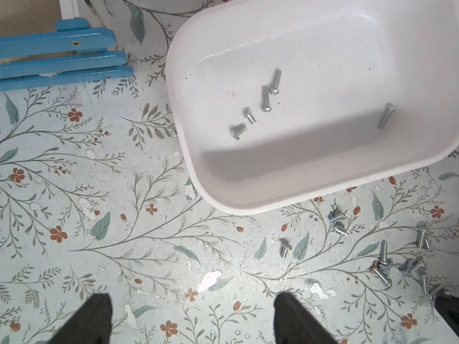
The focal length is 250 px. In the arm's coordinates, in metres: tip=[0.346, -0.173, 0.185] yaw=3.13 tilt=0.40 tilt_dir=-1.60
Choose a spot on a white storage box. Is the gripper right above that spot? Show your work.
White storage box: pixel (261, 184)
Going straight down, the gripper lands at: (197, 203)
Gap right in the picture ~ 0.070 m
Gap up in the picture ~ 0.022 m
Picture right, in the arm's axes = (cos(yaw), sin(yaw)) = (cos(3.13), sin(3.13)) = (-1.000, 0.012)
Picture up, in the arm's axes = (-sin(yaw), cos(yaw)) = (-0.012, -1.000)
Move = gap right * picture right + gap up * picture up = 0.070 * (-1.000, 0.012) + 0.022 * (-0.012, -1.000) = (-0.070, -0.021) m
Target = tip + move = (0.346, -0.173) + (-0.070, -0.021) = (0.276, -0.194) m
Distance to move = sqrt((-0.070)**2 + (-0.021)**2) = 0.073 m
Lined up (within 0.02 m)? 0.073 >= 0.02, so no
